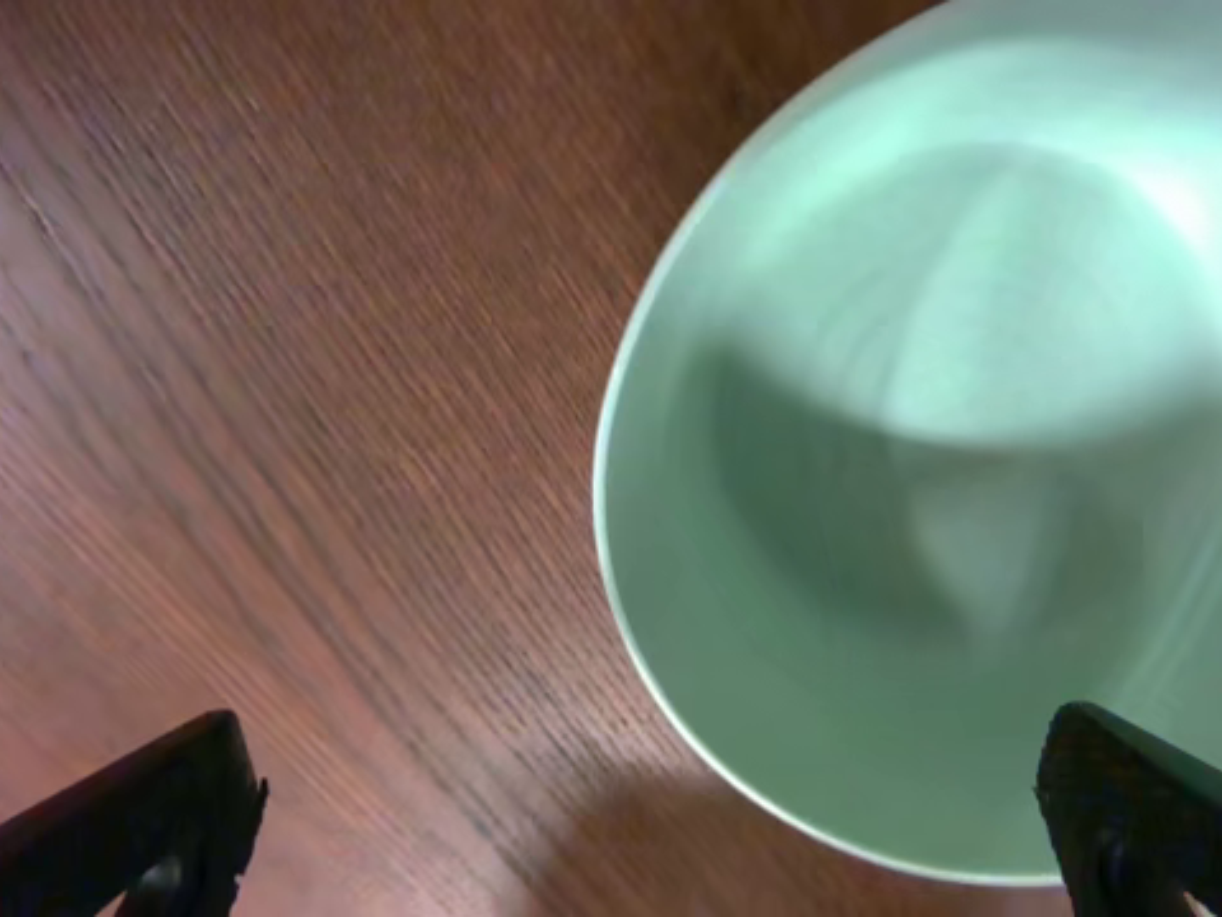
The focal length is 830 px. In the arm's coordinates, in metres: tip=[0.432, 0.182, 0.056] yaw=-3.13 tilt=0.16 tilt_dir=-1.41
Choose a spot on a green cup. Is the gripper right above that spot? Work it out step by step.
Green cup: pixel (1037, 429)
Going straight down, the gripper lands at: (658, 585)
Gap right in the image ≈ 0.066 m
Gap up in the image ≈ 0.023 m
Image right, in the arm's axes = (cos(yaw), sin(yaw)) = (cos(-3.13), sin(-3.13)) = (-1.000, -0.012)
Image up, in the arm's axes = (-sin(yaw), cos(yaw)) = (0.012, -1.000)
Move = gap right * image right + gap up * image up = 0.066 * (-1.000, -0.012) + 0.023 * (0.012, -1.000) = (-0.066, -0.024) m
Goal = tip + move = (0.432, 0.182) + (-0.066, -0.024) = (0.366, 0.158) m
Distance to move = sqrt((-0.066)^2 + (-0.024)^2) = 0.070 m
Lined up (within 0.02 m)? 0.070 >= 0.02, so no
